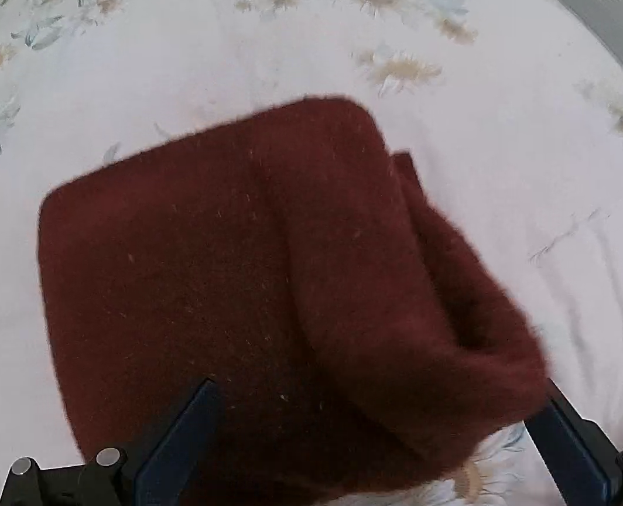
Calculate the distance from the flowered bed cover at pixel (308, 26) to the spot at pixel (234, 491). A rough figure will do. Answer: 37 centimeters
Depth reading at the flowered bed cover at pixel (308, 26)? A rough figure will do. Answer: 30 centimeters
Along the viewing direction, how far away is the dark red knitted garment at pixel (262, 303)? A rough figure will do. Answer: 15 centimeters
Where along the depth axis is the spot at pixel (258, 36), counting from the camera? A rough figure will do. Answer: 29 centimeters
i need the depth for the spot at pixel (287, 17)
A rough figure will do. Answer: 31 centimeters
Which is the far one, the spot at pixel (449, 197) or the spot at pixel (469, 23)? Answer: The spot at pixel (469, 23)
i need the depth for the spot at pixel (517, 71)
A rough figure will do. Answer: 30 centimeters
